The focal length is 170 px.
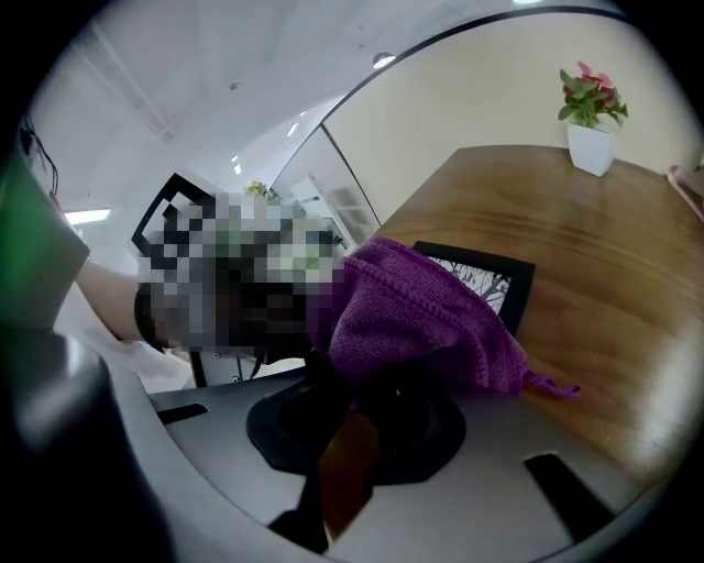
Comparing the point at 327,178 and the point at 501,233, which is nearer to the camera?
the point at 501,233

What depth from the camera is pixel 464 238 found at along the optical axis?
0.510ft

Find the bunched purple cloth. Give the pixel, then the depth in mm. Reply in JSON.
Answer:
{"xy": [429, 313], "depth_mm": 77}

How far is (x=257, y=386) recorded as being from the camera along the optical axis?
0.061m

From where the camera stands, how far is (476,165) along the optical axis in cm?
22.8

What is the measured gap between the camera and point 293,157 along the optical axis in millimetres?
924

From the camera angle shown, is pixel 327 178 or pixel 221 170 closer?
pixel 327 178

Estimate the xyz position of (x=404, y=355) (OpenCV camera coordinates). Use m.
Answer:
(0.024, 0.042, 0.084)

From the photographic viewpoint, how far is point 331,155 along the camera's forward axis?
2.228 ft

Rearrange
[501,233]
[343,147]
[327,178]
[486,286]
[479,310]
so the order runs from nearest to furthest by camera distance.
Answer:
[479,310] → [486,286] → [501,233] → [343,147] → [327,178]

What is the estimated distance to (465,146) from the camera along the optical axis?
0.969 ft

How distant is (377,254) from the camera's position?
0.288ft

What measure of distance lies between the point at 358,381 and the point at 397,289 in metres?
0.058

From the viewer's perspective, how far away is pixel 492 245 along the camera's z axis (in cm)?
13.2

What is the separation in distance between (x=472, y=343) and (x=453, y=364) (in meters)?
0.017

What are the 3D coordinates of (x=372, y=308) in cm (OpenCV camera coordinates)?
(0.6, 1.5, 8.3)

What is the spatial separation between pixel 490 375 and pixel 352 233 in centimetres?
133.4

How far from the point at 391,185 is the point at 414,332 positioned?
0.660 metres
